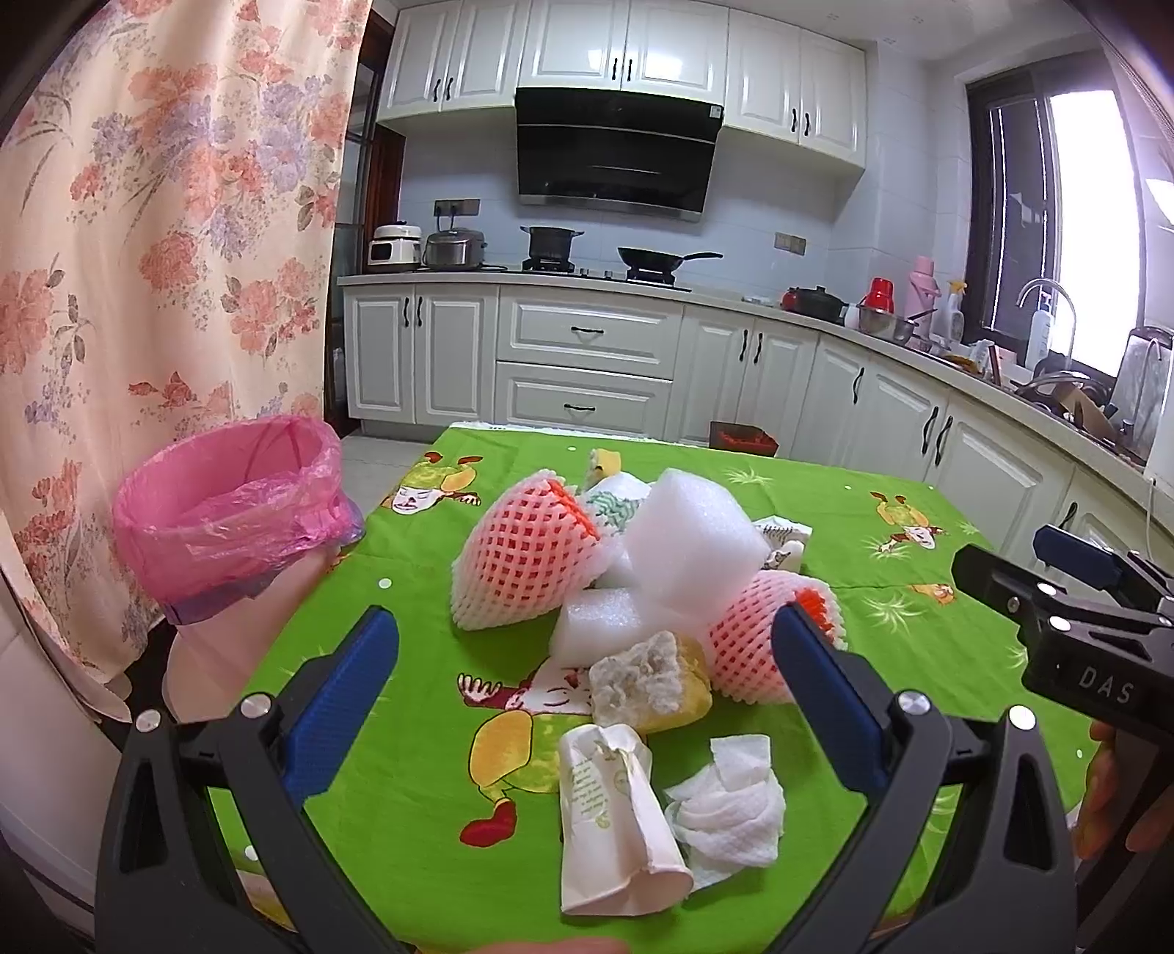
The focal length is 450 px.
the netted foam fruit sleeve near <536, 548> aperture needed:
0.073 m
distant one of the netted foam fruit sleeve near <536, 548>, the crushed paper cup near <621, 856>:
the netted foam fruit sleeve
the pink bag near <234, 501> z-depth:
0.250 m
